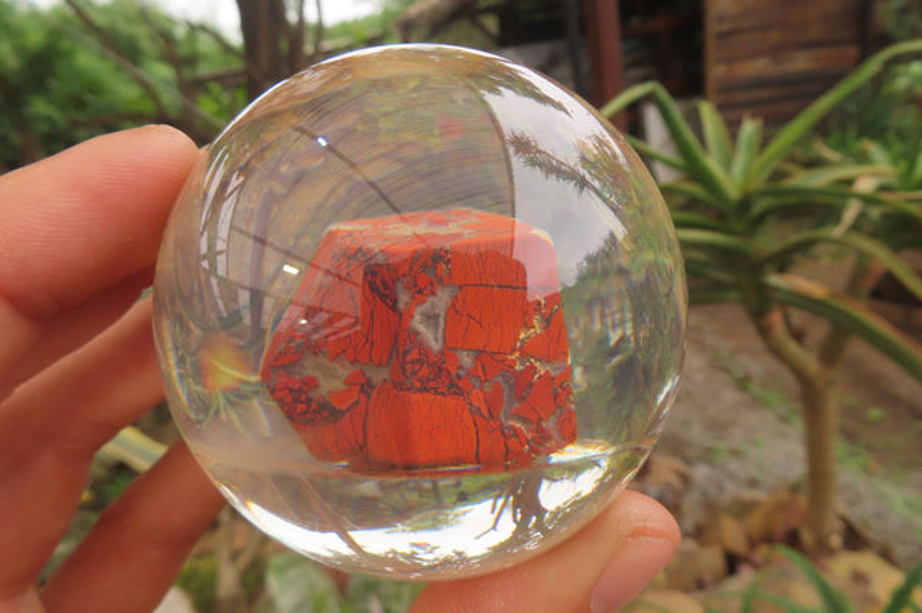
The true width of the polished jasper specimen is 28mm.
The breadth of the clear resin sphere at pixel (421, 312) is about 61mm.
